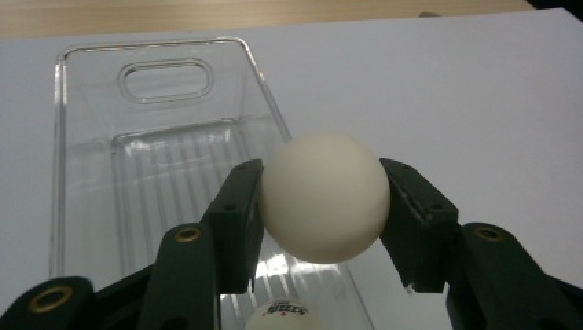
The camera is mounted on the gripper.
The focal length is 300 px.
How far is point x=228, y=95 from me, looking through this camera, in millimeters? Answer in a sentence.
The range from the camera to point x=228, y=95 is 222 mm.

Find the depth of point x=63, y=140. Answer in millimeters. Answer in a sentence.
From the viewpoint of this photo, point x=63, y=140 is 130 mm away.

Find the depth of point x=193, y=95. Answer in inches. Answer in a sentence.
The depth of point x=193, y=95 is 8.3 in.

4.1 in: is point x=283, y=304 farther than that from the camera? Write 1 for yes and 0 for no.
1

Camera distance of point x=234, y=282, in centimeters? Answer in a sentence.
From the viewpoint of this photo, point x=234, y=282 is 7.3 cm away.

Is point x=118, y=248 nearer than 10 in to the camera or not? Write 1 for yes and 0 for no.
1

